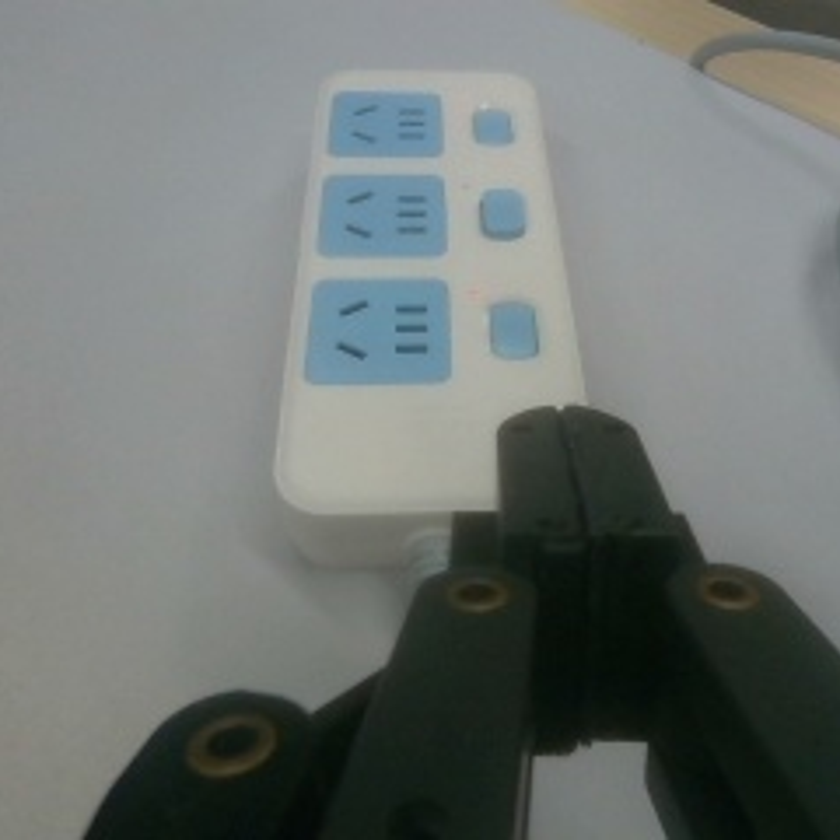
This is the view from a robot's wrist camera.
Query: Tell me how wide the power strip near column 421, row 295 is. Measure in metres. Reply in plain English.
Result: Around 0.070 m across.
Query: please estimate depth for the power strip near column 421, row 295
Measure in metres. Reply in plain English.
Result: 0.194 m or so.
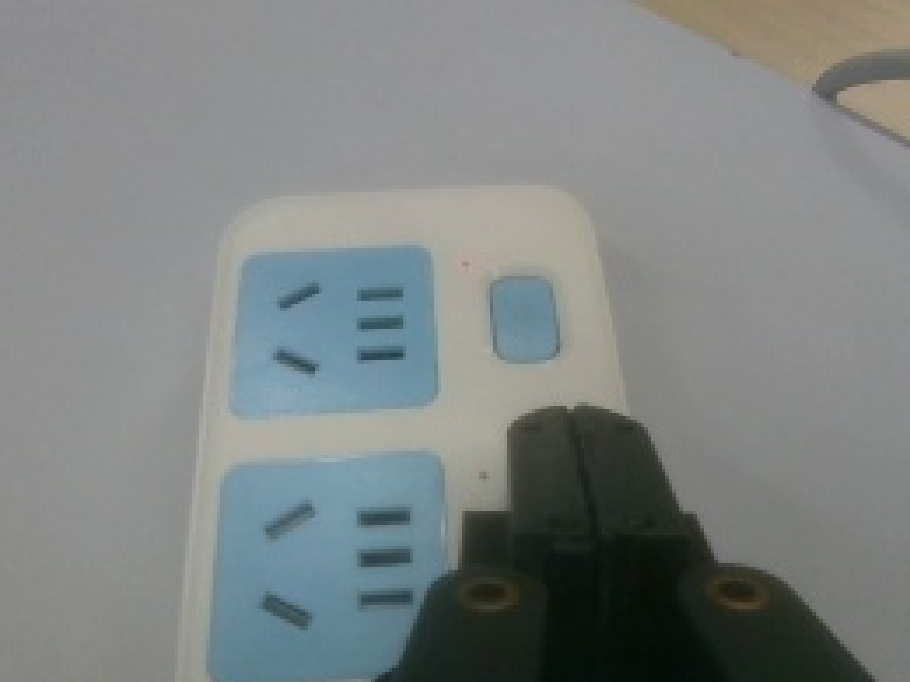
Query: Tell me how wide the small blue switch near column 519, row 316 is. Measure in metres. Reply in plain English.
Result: Around 0.012 m across.
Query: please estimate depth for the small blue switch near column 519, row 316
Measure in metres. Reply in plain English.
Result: 0.135 m or so.
